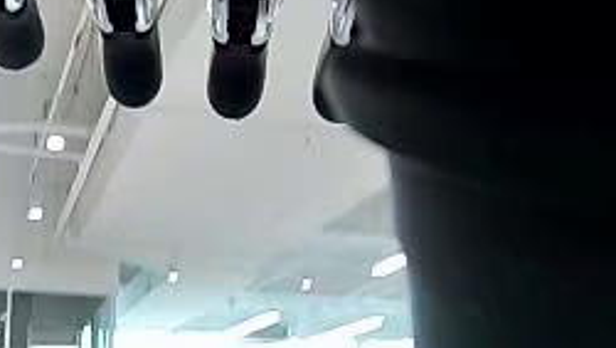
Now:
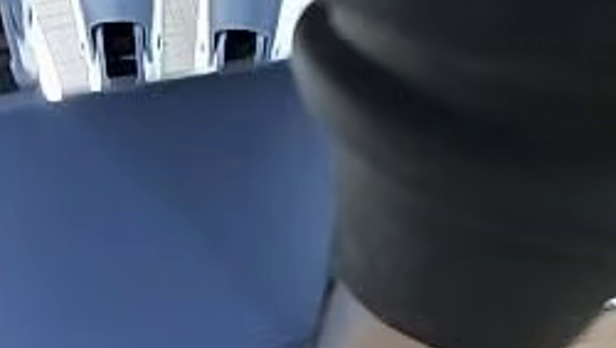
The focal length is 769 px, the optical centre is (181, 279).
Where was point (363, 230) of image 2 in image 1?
on the gripper
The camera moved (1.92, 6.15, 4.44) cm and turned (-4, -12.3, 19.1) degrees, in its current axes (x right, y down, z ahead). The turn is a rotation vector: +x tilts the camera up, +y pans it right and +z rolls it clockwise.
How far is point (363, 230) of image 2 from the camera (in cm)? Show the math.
Same point in image 1: it moves with the camera, so can't triangulate
Depth ≈ 8.0 cm
